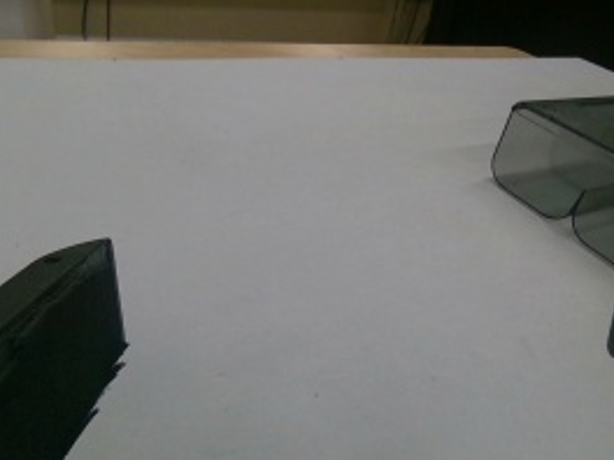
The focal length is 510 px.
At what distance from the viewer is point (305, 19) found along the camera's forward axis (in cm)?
173.3

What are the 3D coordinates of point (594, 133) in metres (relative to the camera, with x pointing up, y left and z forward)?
(0.051, -0.154, 0.269)

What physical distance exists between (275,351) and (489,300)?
0.101 m

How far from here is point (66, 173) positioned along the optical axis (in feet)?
0.770

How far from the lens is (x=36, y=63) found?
0.328 m

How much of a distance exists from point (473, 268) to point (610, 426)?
85mm

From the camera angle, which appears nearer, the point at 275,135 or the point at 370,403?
the point at 370,403

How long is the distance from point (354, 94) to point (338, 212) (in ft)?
0.579

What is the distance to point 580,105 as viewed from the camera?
30.8 cm

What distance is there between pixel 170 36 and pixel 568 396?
156.0cm

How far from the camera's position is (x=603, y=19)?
1.135 m

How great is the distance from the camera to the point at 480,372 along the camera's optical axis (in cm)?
18.1

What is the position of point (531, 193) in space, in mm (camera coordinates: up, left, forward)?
(21, -131, 294)

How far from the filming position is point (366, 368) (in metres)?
0.173

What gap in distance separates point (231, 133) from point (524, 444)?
22.3cm

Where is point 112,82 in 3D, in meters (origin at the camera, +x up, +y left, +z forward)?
(0.095, 0.125, 0.328)

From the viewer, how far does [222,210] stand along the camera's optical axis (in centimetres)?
23.4

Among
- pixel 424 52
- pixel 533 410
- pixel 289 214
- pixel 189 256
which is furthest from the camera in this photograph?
pixel 424 52

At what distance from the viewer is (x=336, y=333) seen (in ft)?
0.604

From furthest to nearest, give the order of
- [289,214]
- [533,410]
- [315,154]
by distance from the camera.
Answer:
1. [315,154]
2. [289,214]
3. [533,410]

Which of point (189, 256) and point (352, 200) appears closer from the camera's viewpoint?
point (189, 256)

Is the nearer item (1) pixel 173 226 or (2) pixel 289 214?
(1) pixel 173 226

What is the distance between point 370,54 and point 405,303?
1.442 feet
